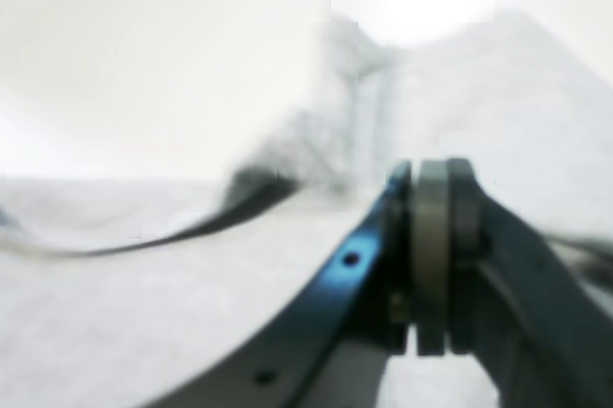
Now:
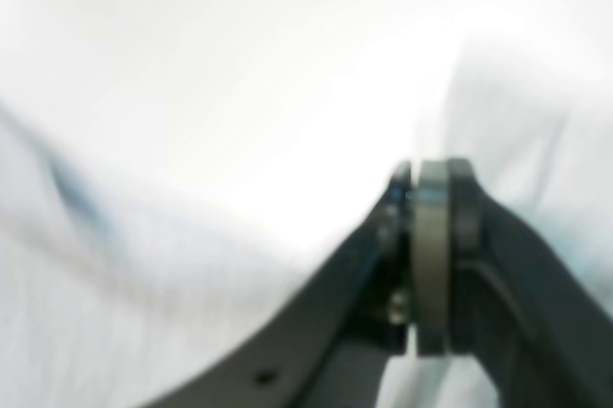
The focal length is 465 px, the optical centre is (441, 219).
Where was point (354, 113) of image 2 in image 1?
[256, 70]
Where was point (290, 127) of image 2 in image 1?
[213, 89]
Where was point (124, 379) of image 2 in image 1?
[107, 270]
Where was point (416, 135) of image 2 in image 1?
[299, 71]
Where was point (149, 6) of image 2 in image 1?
[113, 47]
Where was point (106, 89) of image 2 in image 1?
[86, 101]
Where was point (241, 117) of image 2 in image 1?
[179, 92]
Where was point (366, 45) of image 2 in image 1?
[260, 30]
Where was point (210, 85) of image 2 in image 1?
[156, 80]
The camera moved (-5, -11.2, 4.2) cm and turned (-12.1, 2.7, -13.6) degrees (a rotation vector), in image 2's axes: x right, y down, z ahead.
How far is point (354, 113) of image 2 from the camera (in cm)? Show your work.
Same point in image 1: (256, 70)
Lens distortion: small
With the camera's turn undone = (256, 70) rotated by (12.1, -2.7, 13.6) degrees = (267, -101)
Shift in y = -101 - 113 = -214 px
Pixels from centre = -101 - 219 = -320 px
Depth = (focal length * move down - pixels from centre * move ahead) / shift = (465 * (-11.2) - (-320) * 4.2) / (-214) = (-5208 - (-1344)) / (-214) = -3864 / (-214) = 18.1 cm
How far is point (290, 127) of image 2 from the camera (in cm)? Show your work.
Same point in image 1: (213, 89)
Lens distortion: small
With the camera's turn undone = (213, 89) rotated by (12.1, -2.7, 13.6) degrees = (215, -91)
Shift in y = -91 - 127 = -218 px
Pixels from centre = -91 - 219 = -310 px
Depth = (focal length * move down - pixels from centre * move ahead) / shift = (465 * (-11.2) - (-310) * 4.2) / (-218) = (-5208 - (-1302)) / (-218) = -3906 / (-218) = 17.9 cm
